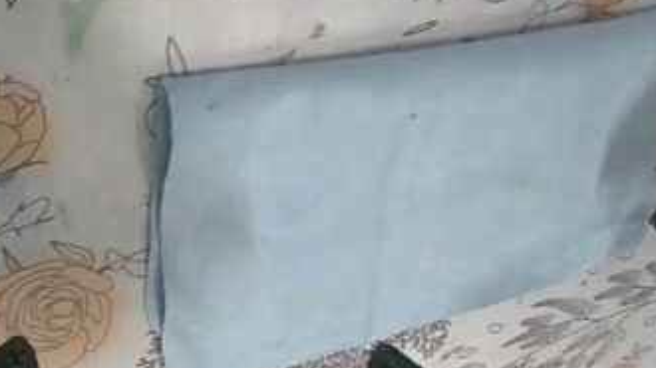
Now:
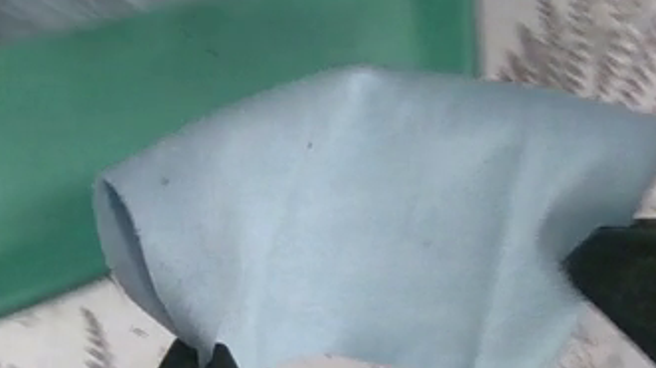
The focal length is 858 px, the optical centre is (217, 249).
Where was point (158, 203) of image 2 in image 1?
moved
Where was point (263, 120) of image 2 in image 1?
moved
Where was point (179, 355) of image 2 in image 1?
on the gripper
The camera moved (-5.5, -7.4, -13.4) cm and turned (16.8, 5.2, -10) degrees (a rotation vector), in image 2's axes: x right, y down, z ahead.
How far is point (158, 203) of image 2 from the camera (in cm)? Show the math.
Same point in image 1: it moved, so can't triangulate
Estimated depth ≈ 12.4 cm
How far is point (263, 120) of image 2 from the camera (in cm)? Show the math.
Same point in image 1: it moved, so can't triangulate
Estimated depth ≈ 13.4 cm
